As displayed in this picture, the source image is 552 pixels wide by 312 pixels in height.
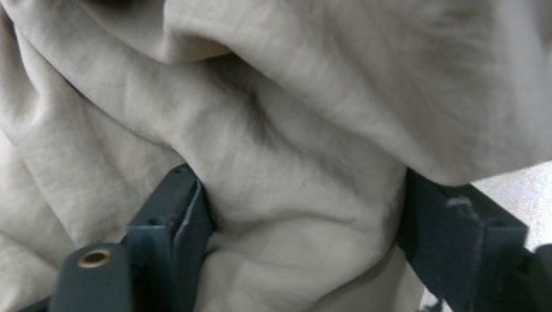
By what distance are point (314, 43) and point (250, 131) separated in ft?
0.108

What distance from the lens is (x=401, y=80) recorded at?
6.4 cm

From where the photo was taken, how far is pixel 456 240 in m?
0.076

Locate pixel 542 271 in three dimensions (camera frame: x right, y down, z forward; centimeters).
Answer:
(4.5, 2.0, 6.2)

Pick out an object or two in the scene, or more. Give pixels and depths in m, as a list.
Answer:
- cloth (292, 214): 0.089 m

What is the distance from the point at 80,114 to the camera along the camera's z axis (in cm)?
10.8

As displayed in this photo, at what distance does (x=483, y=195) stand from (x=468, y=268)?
1.6 cm

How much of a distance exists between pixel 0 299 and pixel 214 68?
8.3 centimetres

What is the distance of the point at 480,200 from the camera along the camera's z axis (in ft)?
0.253

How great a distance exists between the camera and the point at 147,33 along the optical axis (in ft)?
0.289

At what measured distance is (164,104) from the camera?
94 millimetres

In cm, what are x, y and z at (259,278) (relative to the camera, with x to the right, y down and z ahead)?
(-0.4, 2.9, 8.9)

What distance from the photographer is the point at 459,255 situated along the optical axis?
0.075m

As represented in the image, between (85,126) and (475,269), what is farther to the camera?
(85,126)

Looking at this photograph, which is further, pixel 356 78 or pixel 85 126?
pixel 85 126

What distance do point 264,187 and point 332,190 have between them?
0.051ft

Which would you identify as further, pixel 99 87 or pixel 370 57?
pixel 99 87

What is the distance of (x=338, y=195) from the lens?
86mm
